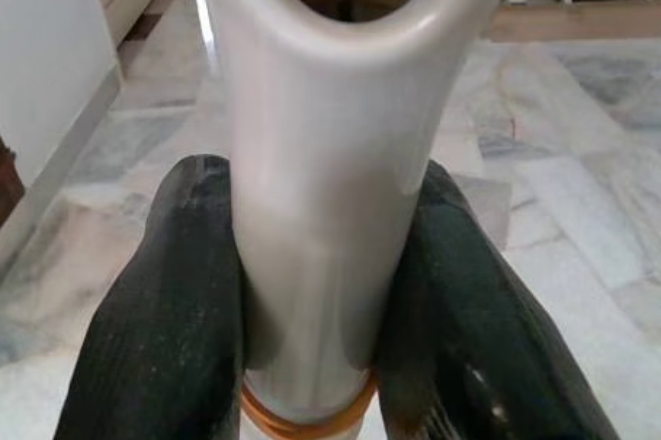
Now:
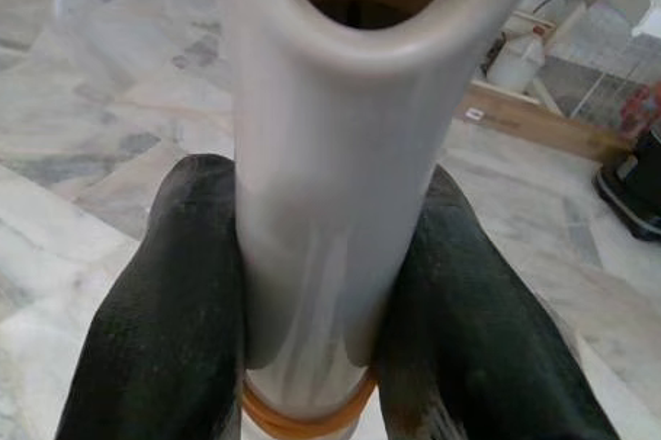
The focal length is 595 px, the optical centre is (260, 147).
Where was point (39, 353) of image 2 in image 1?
hidden
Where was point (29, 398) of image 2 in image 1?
hidden
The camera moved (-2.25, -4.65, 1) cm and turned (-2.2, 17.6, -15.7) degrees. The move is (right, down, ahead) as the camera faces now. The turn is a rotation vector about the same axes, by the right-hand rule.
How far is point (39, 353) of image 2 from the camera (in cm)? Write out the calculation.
Same point in image 1: hidden, so can't triangulate
Depth by eye ≈ 88.9 cm
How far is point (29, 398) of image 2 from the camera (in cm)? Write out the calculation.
Same point in image 1: hidden, so can't triangulate
Depth by eye ≈ 83.7 cm
